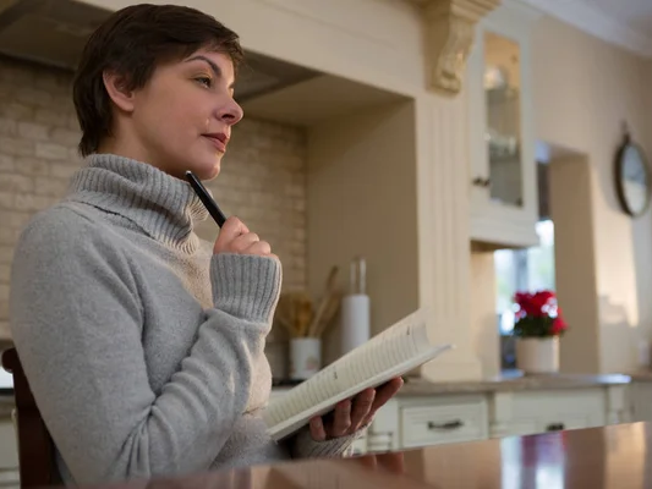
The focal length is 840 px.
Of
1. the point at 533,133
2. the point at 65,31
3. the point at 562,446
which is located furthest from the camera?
the point at 533,133

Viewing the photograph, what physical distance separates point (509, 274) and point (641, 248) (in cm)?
171

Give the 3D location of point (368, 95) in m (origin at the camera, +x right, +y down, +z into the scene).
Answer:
(0.15, -0.50, 2.86)

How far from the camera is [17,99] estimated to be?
2.38 metres

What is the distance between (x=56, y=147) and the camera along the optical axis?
245 cm

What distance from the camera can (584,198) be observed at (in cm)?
426

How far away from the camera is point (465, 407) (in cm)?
276

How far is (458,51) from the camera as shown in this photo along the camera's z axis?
2957 mm

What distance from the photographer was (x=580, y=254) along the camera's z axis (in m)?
4.27

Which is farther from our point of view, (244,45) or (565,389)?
(565,389)

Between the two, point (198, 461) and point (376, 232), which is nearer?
point (198, 461)

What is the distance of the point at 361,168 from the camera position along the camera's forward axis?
3.06 meters

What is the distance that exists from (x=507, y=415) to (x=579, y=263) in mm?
1639

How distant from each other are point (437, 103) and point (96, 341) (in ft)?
7.47

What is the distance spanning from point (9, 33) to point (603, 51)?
3296mm

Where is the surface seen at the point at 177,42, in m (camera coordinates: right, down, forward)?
(-0.19, -0.27, 1.10)

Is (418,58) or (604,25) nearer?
(418,58)

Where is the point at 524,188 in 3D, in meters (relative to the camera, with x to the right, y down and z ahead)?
(0.81, -0.23, 3.46)

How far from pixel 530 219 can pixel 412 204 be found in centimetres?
81

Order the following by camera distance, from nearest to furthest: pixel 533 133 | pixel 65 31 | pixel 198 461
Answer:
pixel 198 461, pixel 65 31, pixel 533 133

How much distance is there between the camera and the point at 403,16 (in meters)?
2.89

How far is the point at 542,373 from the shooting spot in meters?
3.51

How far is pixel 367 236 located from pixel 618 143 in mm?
2085
